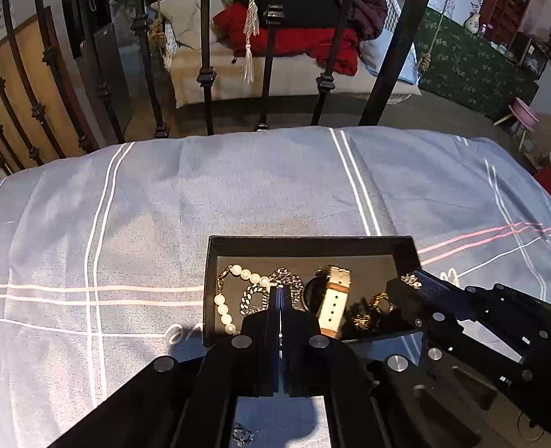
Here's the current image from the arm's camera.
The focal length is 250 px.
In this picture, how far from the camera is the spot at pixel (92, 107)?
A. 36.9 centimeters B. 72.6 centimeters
B

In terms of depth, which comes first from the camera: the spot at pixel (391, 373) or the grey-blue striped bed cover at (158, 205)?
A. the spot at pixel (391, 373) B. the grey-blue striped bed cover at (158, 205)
A

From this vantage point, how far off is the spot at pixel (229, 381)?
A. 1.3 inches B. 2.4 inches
B

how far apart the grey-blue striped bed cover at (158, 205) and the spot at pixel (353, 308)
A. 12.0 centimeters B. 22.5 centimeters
B

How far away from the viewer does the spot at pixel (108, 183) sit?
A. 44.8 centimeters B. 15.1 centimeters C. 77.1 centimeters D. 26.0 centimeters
D

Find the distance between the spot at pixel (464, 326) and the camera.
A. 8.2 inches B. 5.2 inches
A

